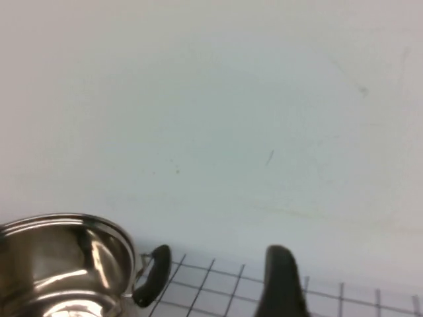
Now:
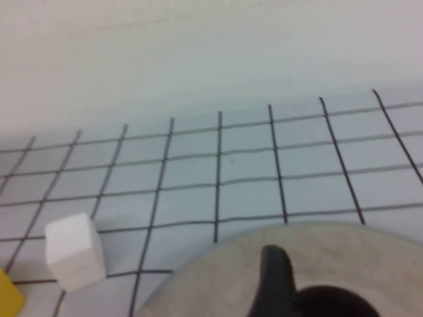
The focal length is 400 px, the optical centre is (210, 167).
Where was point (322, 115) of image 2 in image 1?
[376, 306]
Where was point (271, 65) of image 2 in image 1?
[348, 261]
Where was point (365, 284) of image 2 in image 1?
out of view
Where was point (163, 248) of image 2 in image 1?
out of view
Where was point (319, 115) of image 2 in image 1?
[374, 305]
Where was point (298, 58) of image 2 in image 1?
[367, 262]
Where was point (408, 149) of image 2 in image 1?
out of view
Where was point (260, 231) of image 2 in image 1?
out of view
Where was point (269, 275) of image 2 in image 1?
on the gripper
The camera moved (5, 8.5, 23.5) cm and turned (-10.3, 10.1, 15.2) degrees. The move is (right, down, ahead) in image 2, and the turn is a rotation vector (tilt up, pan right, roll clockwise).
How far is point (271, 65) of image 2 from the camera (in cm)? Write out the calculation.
In image 1: (348, 261)
Lens distortion: small
Without the rotation = (348, 261) rotated by (10.3, -10.1, -15.2) degrees = (281, 158)
Parallax in y = 158 − 65 = 93 px
Pixels from centre = 158 − 167 = -9 px
Depth = (focal length × move down − pixels from centre × move ahead) ÷ parallax = (400 × 8.5 − (-9) × 23.5) ÷ 93 = (3400 − (-211.5)) ÷ 93 = 3611.5 ÷ 93 = 38.8 cm
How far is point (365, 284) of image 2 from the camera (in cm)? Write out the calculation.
In image 1: out of view, so can't triangulate
Estimated depth ≈ 23.5 cm
